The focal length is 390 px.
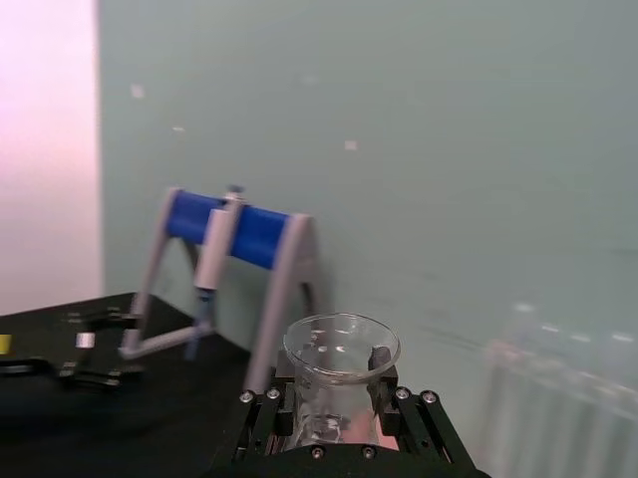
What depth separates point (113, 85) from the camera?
36.63 inches

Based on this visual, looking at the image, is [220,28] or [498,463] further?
[220,28]

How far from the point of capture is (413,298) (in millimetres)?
462

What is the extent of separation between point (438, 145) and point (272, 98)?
0.912 ft

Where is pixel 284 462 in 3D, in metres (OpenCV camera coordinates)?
(-0.008, 0.057, 0.099)

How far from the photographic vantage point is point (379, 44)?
0.458m

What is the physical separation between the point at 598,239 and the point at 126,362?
630mm

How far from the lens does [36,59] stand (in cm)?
88.4

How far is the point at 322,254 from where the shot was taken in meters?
0.549

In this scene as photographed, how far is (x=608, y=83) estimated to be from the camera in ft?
1.048

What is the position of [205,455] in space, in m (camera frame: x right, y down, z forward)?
(-0.123, 0.242, 0.434)

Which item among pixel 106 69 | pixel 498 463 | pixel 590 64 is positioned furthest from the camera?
pixel 106 69

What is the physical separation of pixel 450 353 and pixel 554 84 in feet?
0.944

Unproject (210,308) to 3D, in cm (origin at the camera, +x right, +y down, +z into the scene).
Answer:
(-19.7, 12.9, 73.2)

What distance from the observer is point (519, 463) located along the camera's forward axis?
0.393 m

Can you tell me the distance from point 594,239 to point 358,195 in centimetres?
25.4

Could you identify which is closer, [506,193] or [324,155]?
[506,193]

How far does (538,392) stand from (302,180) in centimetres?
37.9

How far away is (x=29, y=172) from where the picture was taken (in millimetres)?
924

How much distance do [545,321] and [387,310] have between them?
6.92 inches

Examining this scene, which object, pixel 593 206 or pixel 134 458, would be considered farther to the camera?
pixel 134 458

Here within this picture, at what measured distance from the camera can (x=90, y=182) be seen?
39.99 inches

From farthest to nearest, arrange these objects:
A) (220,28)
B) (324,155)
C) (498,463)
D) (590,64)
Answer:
1. (220,28)
2. (324,155)
3. (498,463)
4. (590,64)
